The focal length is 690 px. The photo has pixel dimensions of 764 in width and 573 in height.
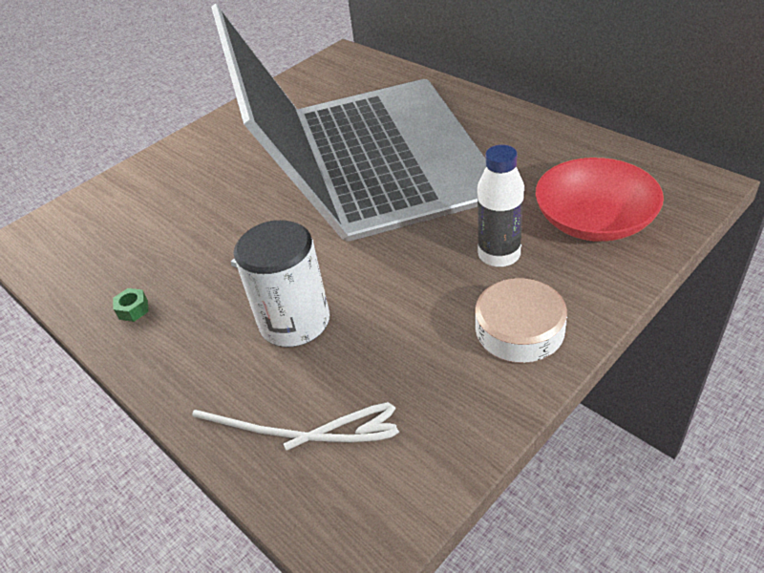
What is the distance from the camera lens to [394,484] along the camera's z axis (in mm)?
572

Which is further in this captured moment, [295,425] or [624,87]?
[624,87]

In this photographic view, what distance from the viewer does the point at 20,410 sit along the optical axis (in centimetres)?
150.0

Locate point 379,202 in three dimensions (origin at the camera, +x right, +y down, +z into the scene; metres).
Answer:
(-0.003, -0.100, 0.821)

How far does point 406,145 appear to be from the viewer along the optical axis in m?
0.901

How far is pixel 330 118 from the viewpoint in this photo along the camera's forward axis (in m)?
0.968

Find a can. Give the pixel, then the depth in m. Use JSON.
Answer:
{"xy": [283, 282], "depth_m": 0.625}

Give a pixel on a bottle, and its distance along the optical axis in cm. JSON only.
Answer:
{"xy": [499, 207], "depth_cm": 68.6}

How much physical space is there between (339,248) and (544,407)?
0.303m

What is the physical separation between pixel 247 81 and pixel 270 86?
135 mm

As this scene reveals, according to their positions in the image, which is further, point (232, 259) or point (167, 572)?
point (167, 572)

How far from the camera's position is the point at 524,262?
74.3 centimetres

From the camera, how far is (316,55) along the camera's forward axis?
1138mm

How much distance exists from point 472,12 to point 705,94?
1.147 feet

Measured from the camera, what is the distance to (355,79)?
106.7 centimetres

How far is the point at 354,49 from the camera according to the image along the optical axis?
1141 millimetres

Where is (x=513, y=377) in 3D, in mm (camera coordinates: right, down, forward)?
(121, 84, 637)

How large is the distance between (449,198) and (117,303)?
1.282 ft

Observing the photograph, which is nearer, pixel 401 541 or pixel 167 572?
pixel 401 541
